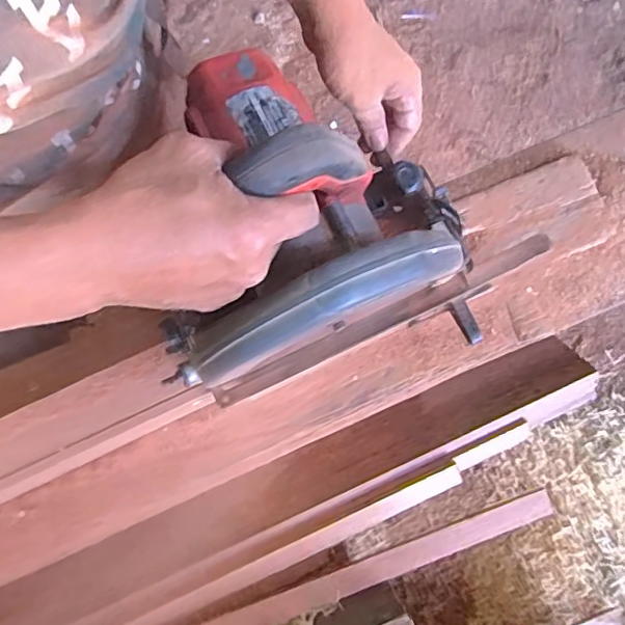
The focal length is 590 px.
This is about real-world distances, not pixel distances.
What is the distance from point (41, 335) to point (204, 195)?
43.5 cm

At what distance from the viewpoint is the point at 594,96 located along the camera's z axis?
146.3 centimetres

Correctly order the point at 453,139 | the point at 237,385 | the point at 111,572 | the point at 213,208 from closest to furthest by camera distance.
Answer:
the point at 213,208 < the point at 237,385 < the point at 111,572 < the point at 453,139

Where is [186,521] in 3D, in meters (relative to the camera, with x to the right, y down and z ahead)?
(-0.180, 0.298, 0.845)

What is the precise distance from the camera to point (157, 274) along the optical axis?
0.32m

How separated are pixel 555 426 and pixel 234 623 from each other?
29.44 inches

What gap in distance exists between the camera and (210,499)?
857 mm

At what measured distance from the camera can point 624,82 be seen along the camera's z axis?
144.7 cm

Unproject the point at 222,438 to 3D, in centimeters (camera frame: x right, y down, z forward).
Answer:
(-9.4, 13.2, 62.0)

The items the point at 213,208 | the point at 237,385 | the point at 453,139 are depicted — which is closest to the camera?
the point at 213,208

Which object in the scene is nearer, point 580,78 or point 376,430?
point 376,430

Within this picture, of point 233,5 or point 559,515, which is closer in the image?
point 559,515

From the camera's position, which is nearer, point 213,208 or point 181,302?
point 213,208

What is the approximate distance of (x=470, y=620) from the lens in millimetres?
899

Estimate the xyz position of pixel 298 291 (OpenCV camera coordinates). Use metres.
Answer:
(-0.008, -0.012, 0.344)

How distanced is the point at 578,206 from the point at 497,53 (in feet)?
3.15

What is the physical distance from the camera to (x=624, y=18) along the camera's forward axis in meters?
1.49

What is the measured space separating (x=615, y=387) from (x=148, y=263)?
3.990ft

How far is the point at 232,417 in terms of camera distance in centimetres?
61.8

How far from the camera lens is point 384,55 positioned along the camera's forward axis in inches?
18.62

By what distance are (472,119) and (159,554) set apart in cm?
113.4

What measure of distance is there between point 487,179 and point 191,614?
2.166ft

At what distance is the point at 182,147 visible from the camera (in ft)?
1.06
